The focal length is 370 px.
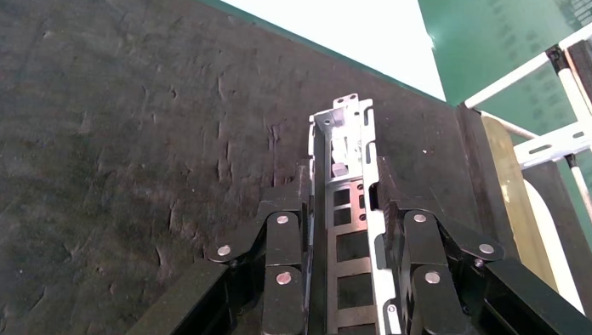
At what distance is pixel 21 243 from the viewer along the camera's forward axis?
4.42 inches

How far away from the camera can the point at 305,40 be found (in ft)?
0.73

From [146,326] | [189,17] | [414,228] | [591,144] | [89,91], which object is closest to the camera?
[146,326]

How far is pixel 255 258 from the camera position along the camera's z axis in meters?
0.11

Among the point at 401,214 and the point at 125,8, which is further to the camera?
the point at 125,8

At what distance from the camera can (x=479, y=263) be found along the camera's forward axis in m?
0.10

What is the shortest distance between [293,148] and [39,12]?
11.2cm

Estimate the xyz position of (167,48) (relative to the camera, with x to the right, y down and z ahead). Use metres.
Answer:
(-0.056, -0.053, 0.167)

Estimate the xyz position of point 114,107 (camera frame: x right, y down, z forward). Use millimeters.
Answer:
(-68, -22, 143)

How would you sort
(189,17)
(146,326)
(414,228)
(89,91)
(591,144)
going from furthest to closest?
(591,144) > (189,17) > (89,91) > (414,228) > (146,326)

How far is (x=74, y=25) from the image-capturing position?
14.9cm

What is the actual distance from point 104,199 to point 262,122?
77 millimetres

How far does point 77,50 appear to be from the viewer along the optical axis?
0.14m

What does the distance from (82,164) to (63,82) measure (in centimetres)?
3.2

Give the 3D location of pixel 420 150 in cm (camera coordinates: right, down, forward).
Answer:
(8.3, -1.1, 24.2)

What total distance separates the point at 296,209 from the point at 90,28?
11.0 centimetres

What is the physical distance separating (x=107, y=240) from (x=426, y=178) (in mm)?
182

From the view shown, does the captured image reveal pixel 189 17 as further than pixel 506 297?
Yes

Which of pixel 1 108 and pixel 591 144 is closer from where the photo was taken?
pixel 1 108

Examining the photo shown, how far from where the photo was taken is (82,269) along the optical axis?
0.385 feet

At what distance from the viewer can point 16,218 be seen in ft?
0.38

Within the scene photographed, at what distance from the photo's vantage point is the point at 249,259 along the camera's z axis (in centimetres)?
10.7

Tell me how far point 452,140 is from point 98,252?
237 mm
